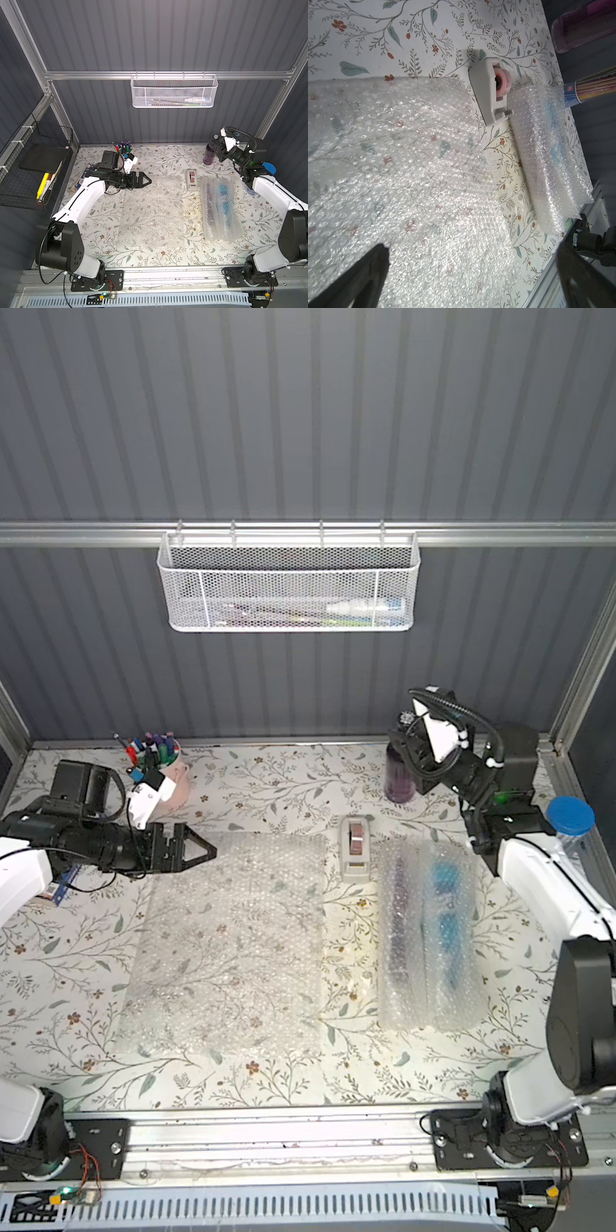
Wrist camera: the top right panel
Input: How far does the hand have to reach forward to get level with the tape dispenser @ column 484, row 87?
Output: Approximately 11.3 in.
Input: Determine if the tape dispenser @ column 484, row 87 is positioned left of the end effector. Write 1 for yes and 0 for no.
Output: 0
